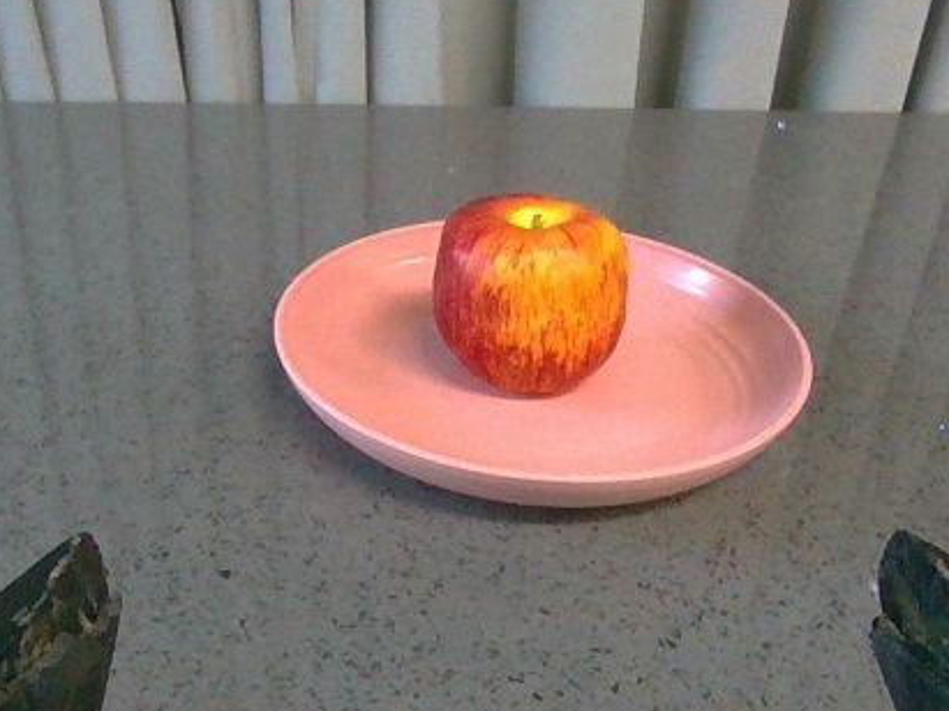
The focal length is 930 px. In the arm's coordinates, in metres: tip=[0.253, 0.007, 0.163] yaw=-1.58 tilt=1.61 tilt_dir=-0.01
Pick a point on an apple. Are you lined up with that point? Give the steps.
Apple: pixel (529, 294)
Spot straight below the gripper: below the image
Error right in the image ≈ 0.039 m
Error up in the image ≈ 0.202 m
Image right, in the arm's axes = (cos(yaw), sin(yaw)) = (cos(-1.58), sin(-1.58)) = (-0.009, -1.000)
Image up, in the arm's axes = (-sin(yaw), cos(yaw)) = (1.000, -0.009)
Move = error right × image right + error up × image up = 0.039 × (-0.009, -1.000) + 0.202 × (1.000, -0.009) = (0.202, -0.041) m
New position = tip + move = (0.253, 0.007) + (0.202, -0.041) = (0.455, -0.034) m
Distance to move = √(0.202² + (-0.041)²) = 0.206 m
Lined up (within 0.02 m)? 0.206 ≥ 0.02, so no
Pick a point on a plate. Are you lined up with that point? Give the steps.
Plate: pixel (707, 398)
Spot straight below the gripper: below the image
Error right in the image ≈ 0.110 m
Error up in the image ≈ 0.212 m
Image right, in the arm's axes = (cos(yaw), sin(yaw)) = (cos(-1.58), sin(-1.58)) = (-0.009, -1.000)
Image up, in the arm's axes = (-sin(yaw), cos(yaw)) = (1.000, -0.009)
Move = error right × image right + error up × image up = 0.110 × (-0.009, -1.000) + 0.212 × (1.000, -0.009) = (0.211, -0.112) m
New position = tip + move = (0.253, 0.007) + (0.211, -0.112) = (0.464, -0.105) m
Distance to move = √(0.211² + (-0.112)²) = 0.239 m
Lined up (within 0.02 m)? 0.239 ≥ 0.02, so no
